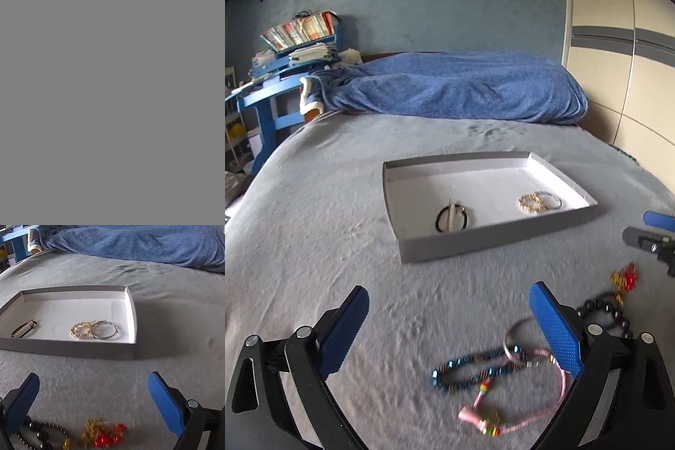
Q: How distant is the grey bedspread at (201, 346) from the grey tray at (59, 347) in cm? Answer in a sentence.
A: As the crow flies, the grey tray at (59, 347) to the grey bedspread at (201, 346) is 25.5 centimeters.
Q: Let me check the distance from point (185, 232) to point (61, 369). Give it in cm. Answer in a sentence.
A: Measured in 3D, the distance from point (185, 232) to point (61, 369) is 96.9 centimeters.
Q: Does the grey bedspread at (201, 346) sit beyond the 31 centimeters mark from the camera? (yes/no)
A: no
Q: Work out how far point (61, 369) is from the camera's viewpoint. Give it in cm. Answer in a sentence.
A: The camera depth at point (61, 369) is 20.3 centimeters.
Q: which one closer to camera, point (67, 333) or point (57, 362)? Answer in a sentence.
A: The nearer to the camera, of point (67, 333) and point (57, 362), is point (57, 362).
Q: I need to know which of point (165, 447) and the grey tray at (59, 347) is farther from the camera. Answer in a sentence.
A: For point (165, 447) versus the grey tray at (59, 347), the deeper object is the grey tray at (59, 347).
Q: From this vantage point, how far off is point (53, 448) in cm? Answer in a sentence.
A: The estimated depth of point (53, 448) from the camera is 12.0 centimeters.
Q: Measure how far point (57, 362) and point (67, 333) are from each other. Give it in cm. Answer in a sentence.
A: The distance of point (57, 362) from point (67, 333) is about 7.0 centimeters.
